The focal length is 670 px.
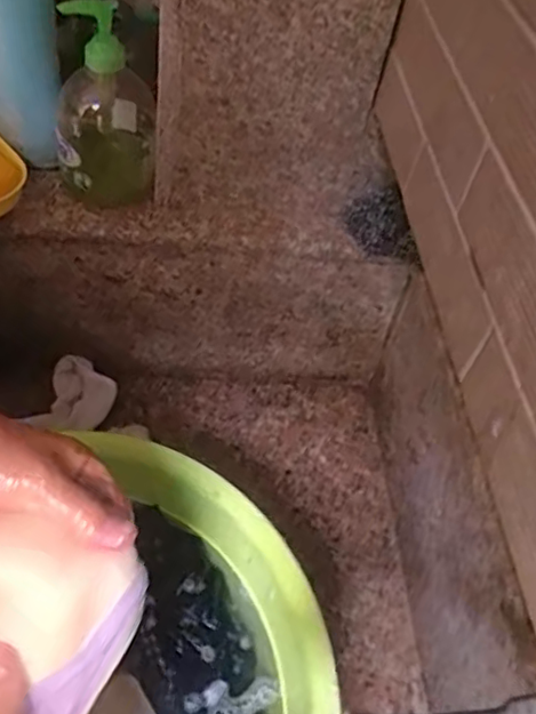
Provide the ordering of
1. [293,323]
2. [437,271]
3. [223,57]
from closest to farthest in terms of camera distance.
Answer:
[437,271]
[223,57]
[293,323]

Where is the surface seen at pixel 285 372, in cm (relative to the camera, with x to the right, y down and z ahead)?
(1.8, 1.6, 74.6)

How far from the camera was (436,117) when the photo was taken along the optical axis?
40.6 centimetres

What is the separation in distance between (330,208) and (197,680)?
389 millimetres

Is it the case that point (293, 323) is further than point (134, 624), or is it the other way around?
point (293, 323)

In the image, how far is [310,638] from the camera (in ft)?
1.531

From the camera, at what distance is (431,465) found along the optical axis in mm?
582

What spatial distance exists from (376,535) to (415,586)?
0.070 m

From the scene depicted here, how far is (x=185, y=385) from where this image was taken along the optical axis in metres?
0.731

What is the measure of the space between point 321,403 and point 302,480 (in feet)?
0.318

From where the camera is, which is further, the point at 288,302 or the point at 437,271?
the point at 288,302

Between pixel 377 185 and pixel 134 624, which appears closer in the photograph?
pixel 134 624

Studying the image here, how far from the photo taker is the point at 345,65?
0.488 metres

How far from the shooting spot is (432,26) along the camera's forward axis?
1.317ft

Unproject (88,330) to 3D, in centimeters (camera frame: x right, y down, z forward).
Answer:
(-18.1, -2.7, 66.0)

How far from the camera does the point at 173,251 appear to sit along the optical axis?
0.578 m

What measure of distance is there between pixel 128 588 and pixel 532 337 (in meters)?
0.231

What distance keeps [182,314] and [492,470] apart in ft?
1.279

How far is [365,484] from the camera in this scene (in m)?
0.696

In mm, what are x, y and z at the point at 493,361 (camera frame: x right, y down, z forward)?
(103, 1, 319)

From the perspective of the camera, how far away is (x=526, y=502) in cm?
28.8

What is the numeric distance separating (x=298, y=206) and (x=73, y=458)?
315 millimetres

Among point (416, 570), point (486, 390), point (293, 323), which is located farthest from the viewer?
point (293, 323)
